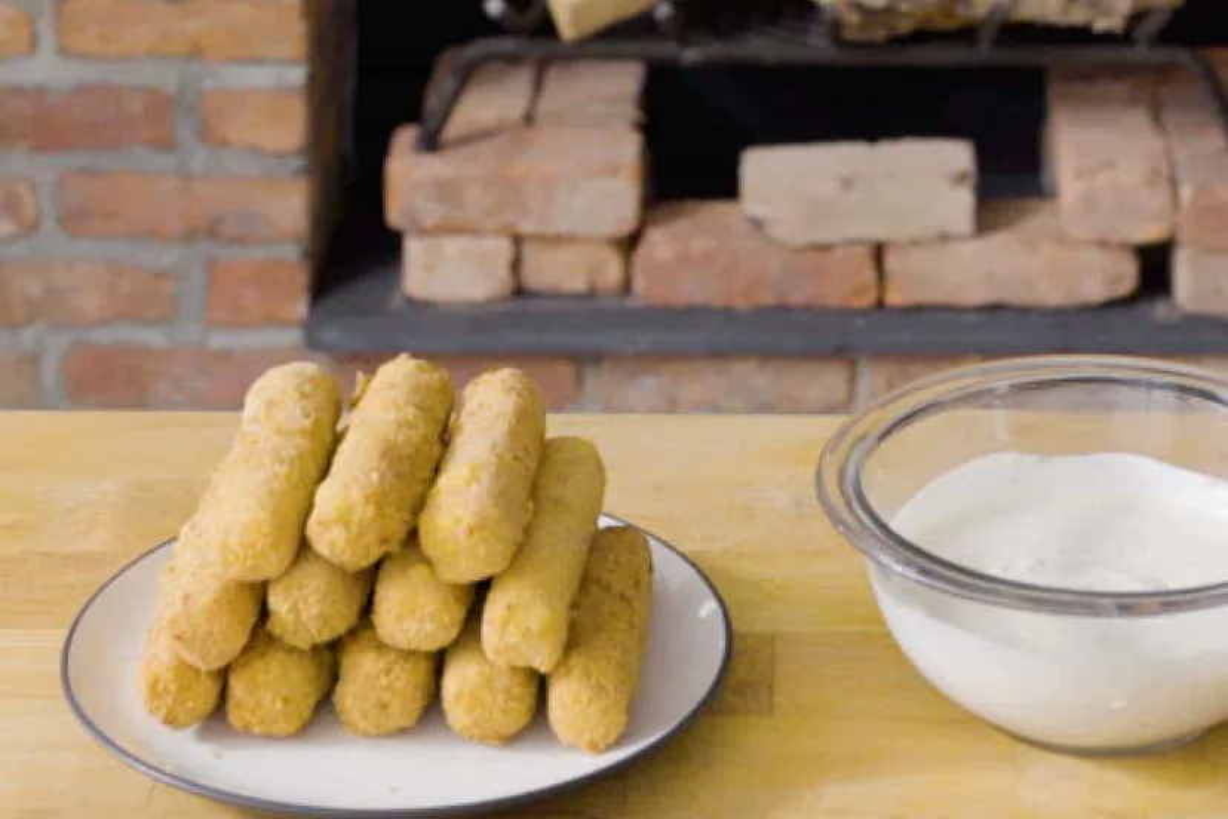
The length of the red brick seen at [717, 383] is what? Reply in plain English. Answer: The actual length of the red brick seen at [717, 383] is close to 17 centimeters.
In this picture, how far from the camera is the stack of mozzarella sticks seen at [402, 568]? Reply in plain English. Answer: Relative to the camera, the stack of mozzarella sticks seen at [402, 568] sits at a depth of 119 centimeters.
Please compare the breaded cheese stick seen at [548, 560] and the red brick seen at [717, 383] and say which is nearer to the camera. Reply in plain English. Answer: In the depth comparison of the breaded cheese stick seen at [548, 560] and the red brick seen at [717, 383], the closer one is the breaded cheese stick.
